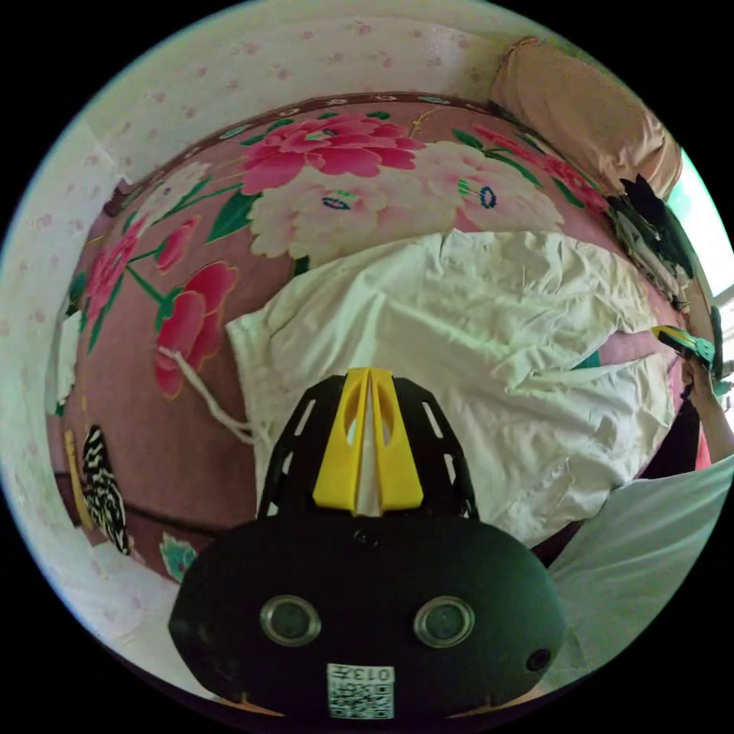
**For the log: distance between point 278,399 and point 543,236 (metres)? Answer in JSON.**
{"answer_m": 0.535}

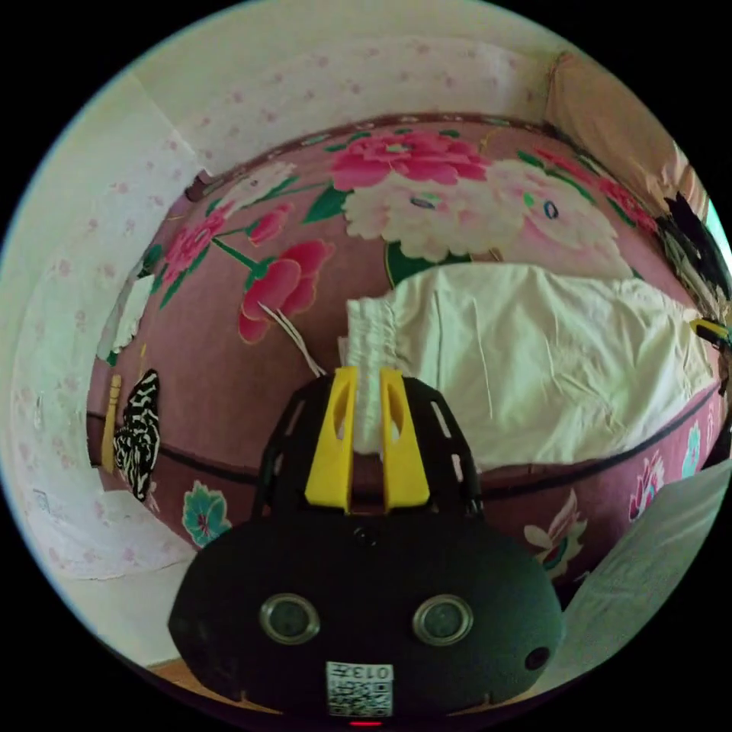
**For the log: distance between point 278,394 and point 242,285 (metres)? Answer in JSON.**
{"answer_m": 0.281}

